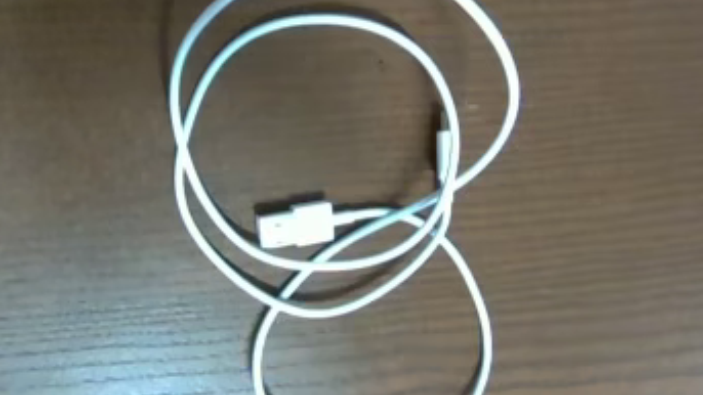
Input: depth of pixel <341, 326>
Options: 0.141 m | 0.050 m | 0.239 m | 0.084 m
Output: 0.239 m
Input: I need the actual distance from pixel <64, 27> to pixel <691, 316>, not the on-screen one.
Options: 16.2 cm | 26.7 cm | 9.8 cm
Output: 26.7 cm
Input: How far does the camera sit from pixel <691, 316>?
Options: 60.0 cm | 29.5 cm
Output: 29.5 cm
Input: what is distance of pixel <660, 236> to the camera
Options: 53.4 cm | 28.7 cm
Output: 28.7 cm
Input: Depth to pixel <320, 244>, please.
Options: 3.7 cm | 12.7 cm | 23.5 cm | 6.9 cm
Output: 23.5 cm
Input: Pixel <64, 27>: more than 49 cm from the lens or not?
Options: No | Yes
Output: No
